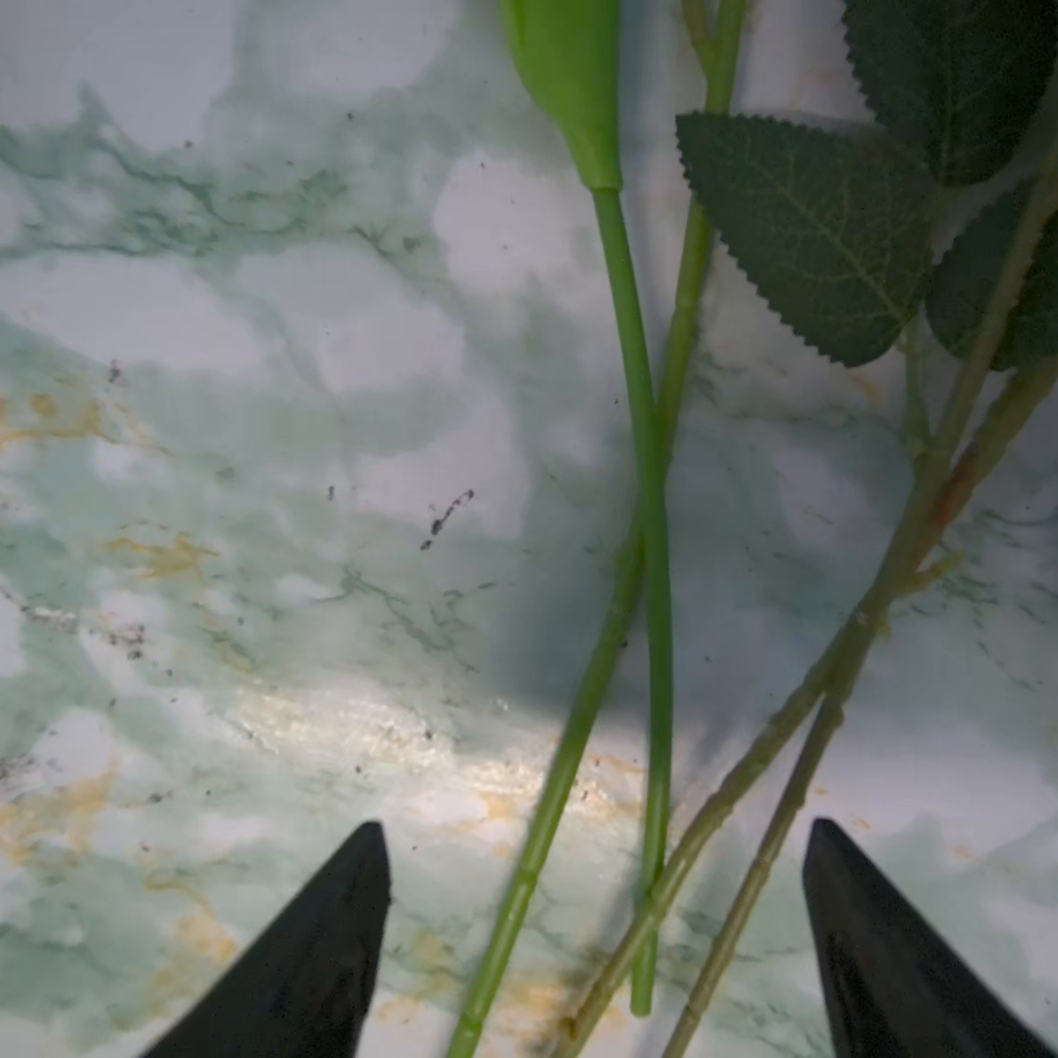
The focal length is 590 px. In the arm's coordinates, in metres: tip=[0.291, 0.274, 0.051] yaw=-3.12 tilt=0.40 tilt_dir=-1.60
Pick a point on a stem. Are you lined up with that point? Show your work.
Stem: pixel (832, 674)
Spot straight below the gripper: (580, 751)
Offset right in the picture ≈ 0.055 m
Offset up in the picture ≈ 0.017 m
Picture right, in the arm's axes = (cos(yaw), sin(yaw)) = (cos(-3.12), sin(-3.12)) = (-1.000, -0.022)
Picture up, in the arm's axes = (-sin(yaw), cos(yaw)) = (0.022, -1.000)
Move = offset right * picture right + offset up * picture up = 0.055 * (-1.000, -0.022) + 0.017 * (0.022, -1.000) = (-0.055, -0.018) m
New position = tip + move = (0.291, 0.274) + (-0.055, -0.018) = (0.236, 0.256) m
Distance to move = sqrt((-0.055)^2 + (-0.018)^2) = 0.058 m
Lined up (within 0.02 m)? 0.058 >= 0.02, so no
